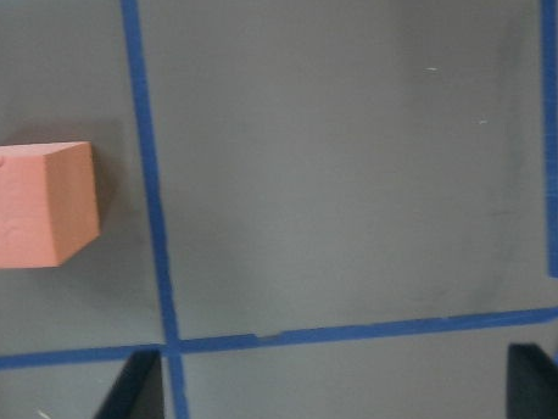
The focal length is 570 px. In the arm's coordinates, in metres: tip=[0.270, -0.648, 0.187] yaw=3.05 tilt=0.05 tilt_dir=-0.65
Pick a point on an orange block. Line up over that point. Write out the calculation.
Orange block: pixel (16, 202)
Going straight down, the gripper lands at: (323, 223)
Gap right in the picture ≈ -0.160 m
Gap up in the picture ≈ 0.025 m
Picture right, in the arm's axes = (cos(yaw), sin(yaw)) = (cos(3.05), sin(3.05)) = (-0.996, 0.091)
Picture up, in the arm's axes = (-sin(yaw), cos(yaw)) = (-0.091, -0.996)
Move = gap right × picture right + gap up × picture up = -0.160 × (-0.996, 0.091) + 0.025 × (-0.091, -0.996) = (0.157, -0.039) m
Goal = tip + move = (0.270, -0.648) + (0.157, -0.039) = (0.427, -0.687) m
Distance to move = √(0.157² + (-0.039)²) = 0.162 m
Lined up already (within 0.02 m)? 0.162 ≥ 0.02, so no
